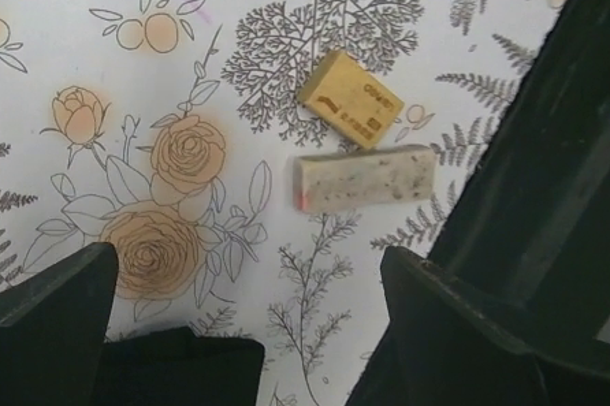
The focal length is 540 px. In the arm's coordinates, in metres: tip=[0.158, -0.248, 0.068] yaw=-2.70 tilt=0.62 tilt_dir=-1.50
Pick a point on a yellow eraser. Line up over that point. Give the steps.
Yellow eraser: at (348, 99)
Where the gripper would land: (213, 197)
Gap right in the image ≈ 0.046 m
Gap up in the image ≈ 0.037 m
Image right, in the arm's axes = (cos(yaw), sin(yaw)) = (cos(-2.70), sin(-2.70)) = (-0.904, -0.427)
Image up, in the arm's axes = (-sin(yaw), cos(yaw)) = (0.427, -0.904)
Move = gap right * image right + gap up * image up = 0.046 * (-0.904, -0.427) + 0.037 * (0.427, -0.904) = (-0.026, -0.053) m
Goal = tip + move = (0.158, -0.248) + (-0.026, -0.053) = (0.132, -0.301) m
Length of the move = sqrt((-0.026)^2 + (-0.053)^2) = 0.059 m
Already lined up (within 0.02 m)? 0.059 >= 0.02, so no
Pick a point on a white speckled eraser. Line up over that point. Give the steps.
White speckled eraser: at (364, 178)
Where the gripper would land: (213, 197)
Gap right in the image ≈ 0.055 m
Gap up in the image ≈ 0.007 m
Image right, in the arm's axes = (cos(yaw), sin(yaw)) = (cos(-2.70), sin(-2.70)) = (-0.904, -0.427)
Image up, in the arm's axes = (-sin(yaw), cos(yaw)) = (0.427, -0.904)
Move = gap right * image right + gap up * image up = 0.055 * (-0.904, -0.427) + 0.007 * (0.427, -0.904) = (-0.047, -0.030) m
Goal = tip + move = (0.158, -0.248) + (-0.047, -0.030) = (0.111, -0.278) m
Length of the move = sqrt((-0.047)^2 + (-0.030)^2) = 0.056 m
Already lined up (within 0.02 m)? 0.056 >= 0.02, so no
